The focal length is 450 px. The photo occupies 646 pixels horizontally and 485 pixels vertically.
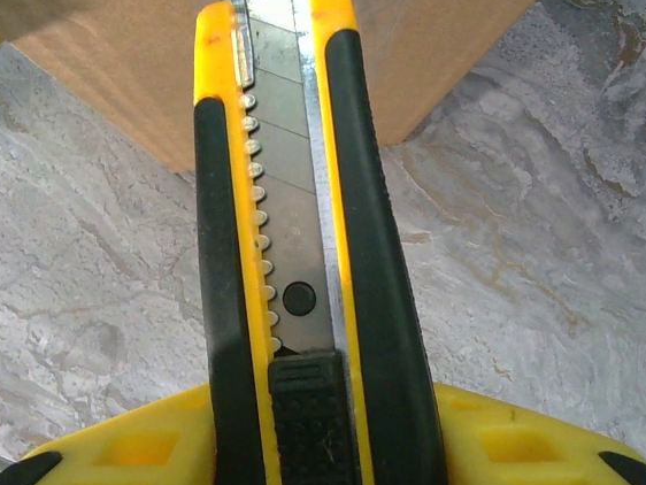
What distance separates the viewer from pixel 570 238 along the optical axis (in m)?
0.25

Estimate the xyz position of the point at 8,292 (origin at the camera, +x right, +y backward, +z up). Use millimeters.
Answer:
(-172, -244, -27)

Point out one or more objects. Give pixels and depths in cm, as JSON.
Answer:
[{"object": "box", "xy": [93, 51], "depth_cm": 11.7}]

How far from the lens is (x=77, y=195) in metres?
0.25

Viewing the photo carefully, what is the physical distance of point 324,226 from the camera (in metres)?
0.07

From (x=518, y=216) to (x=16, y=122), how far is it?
28.6 centimetres

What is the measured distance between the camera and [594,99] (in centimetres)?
25.4

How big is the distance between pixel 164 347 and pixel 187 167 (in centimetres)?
9.9

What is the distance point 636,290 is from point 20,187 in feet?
1.15

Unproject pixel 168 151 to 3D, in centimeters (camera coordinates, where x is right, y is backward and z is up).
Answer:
(-7.1, -20.7, 4.2)

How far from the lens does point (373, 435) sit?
0.07 m

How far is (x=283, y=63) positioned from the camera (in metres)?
0.08

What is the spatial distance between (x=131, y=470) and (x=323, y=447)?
0.089ft

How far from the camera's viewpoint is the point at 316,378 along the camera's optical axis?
70 mm

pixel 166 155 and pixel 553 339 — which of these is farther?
pixel 553 339

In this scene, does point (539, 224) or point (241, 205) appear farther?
point (539, 224)

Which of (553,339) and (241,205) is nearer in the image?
(241,205)

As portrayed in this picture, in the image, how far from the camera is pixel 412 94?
0.18m
